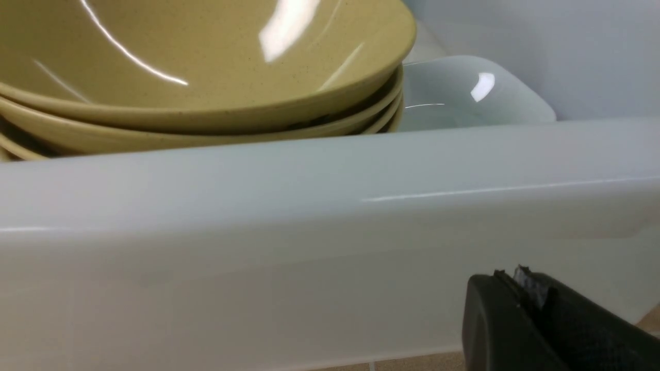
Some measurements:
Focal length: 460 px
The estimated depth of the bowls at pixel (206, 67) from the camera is 329 mm.
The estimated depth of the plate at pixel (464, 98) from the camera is 373 mm.
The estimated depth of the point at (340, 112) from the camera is 204 mm.
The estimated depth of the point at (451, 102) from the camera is 376 mm.
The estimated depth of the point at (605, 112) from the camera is 304 mm.
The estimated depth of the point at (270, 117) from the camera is 179 mm.
